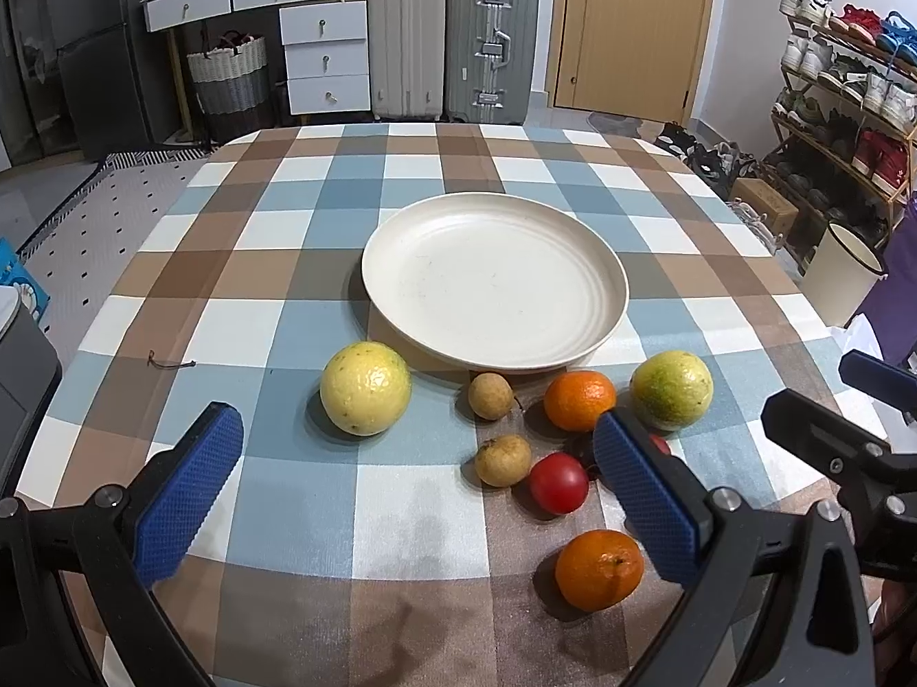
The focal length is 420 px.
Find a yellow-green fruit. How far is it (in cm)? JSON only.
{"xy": [672, 390], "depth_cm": 19.9}
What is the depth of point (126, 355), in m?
0.262
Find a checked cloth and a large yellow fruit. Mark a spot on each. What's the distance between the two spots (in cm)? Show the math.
Checked cloth: at (292, 301), depth ≈ 31.1 cm
Large yellow fruit: at (365, 388), depth ≈ 20.3 cm
Offset in the image plane ≈ 7.9 cm
Depth offset = 31.1 − 20.3 = 10.8 cm
Total distance = √(offset in the image plane² + depth offset²) = √(7.9² + 10.8²) = 13.4 cm
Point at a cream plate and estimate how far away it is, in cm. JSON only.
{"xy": [594, 301], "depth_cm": 30.4}
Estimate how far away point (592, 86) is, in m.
2.258
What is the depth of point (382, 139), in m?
0.547
